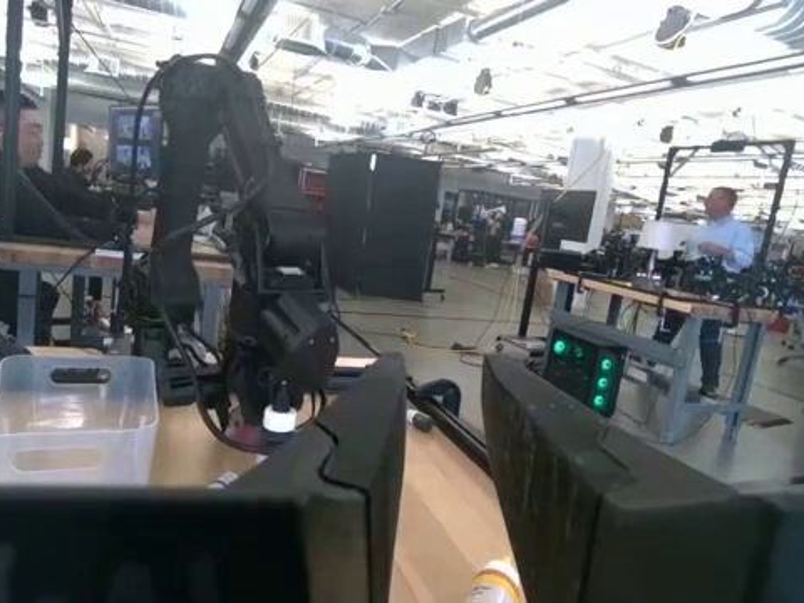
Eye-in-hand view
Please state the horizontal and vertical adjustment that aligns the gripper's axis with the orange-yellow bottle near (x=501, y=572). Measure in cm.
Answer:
It's 6.7 centimetres right and 26.3 centimetres down in the gripper's frame.
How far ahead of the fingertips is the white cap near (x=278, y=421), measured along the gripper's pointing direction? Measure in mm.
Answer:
Around 334 millimetres forward.
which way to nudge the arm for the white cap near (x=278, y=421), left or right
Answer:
It's left for the white cap near (x=278, y=421).
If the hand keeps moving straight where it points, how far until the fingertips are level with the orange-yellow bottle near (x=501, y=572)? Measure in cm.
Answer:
About 19.7 centimetres along the axis.
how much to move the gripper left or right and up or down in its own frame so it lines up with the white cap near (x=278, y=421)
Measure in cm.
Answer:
To center the white cap near (x=278, y=421) on the tool axis, the gripper moves 11.8 centimetres left and 22.5 centimetres down.
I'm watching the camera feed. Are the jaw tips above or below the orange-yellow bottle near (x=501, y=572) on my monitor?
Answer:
In the shot, the jaw tips are above the orange-yellow bottle near (x=501, y=572).
